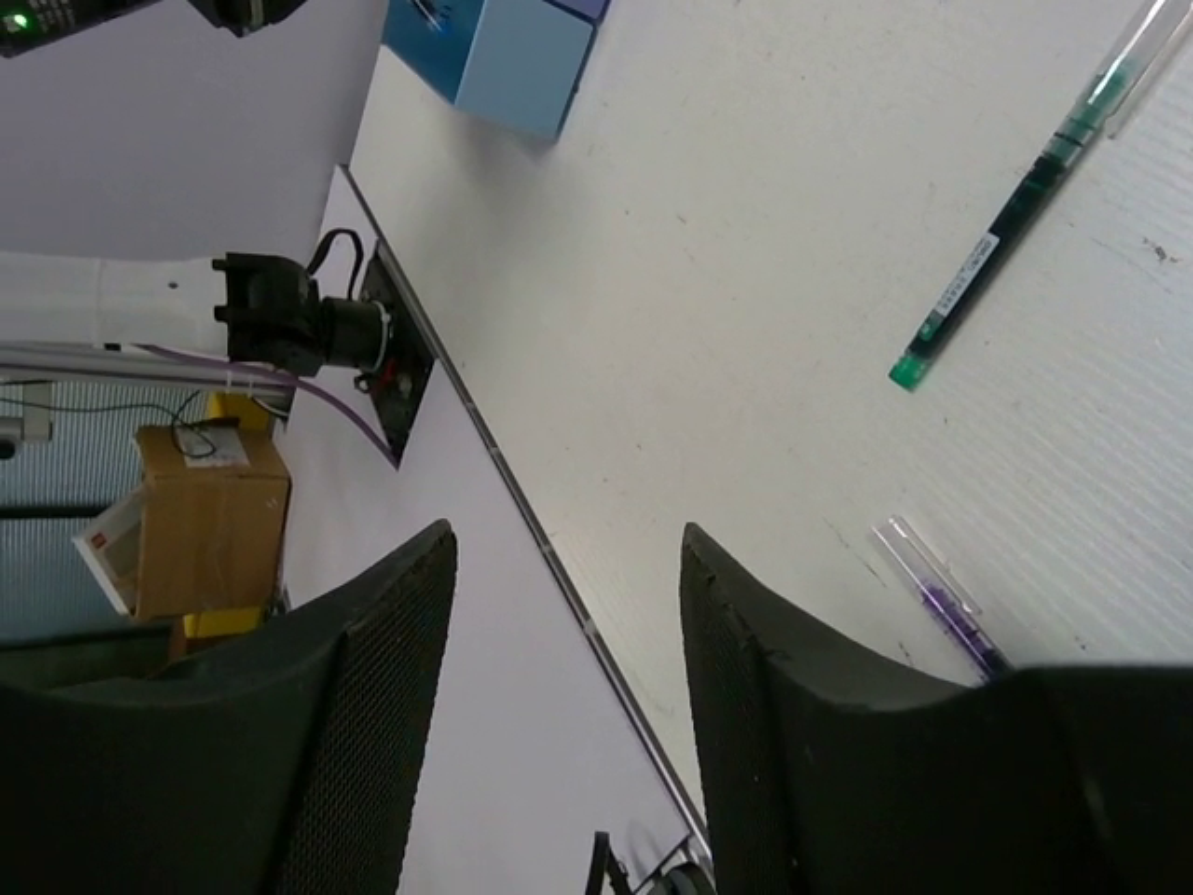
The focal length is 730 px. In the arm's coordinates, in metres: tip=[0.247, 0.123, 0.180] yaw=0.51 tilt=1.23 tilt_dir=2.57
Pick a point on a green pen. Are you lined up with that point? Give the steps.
Green pen: at (1149, 41)
Where the gripper would land if lowered vertically: (970, 538)
Offset right in the image ≈ 0.060 m
Offset up in the image ≈ 0.148 m
Image right, in the arm's axes = (cos(yaw), sin(yaw)) = (cos(0.51), sin(0.51)) = (0.873, 0.488)
Image up, in the arm's axes = (-sin(yaw), cos(yaw)) = (-0.488, 0.873)
Move = offset right · image right + offset up · image up = 0.060 · (0.873, 0.488) + 0.148 · (-0.488, 0.873) = (-0.020, 0.158) m
New position = tip + move = (0.247, 0.123) + (-0.020, 0.158) = (0.227, 0.281) m
Length of the move = √((-0.020)² + 0.158²) = 0.159 m
Lined up (within 0.02 m)? 0.159 ≥ 0.02, so no
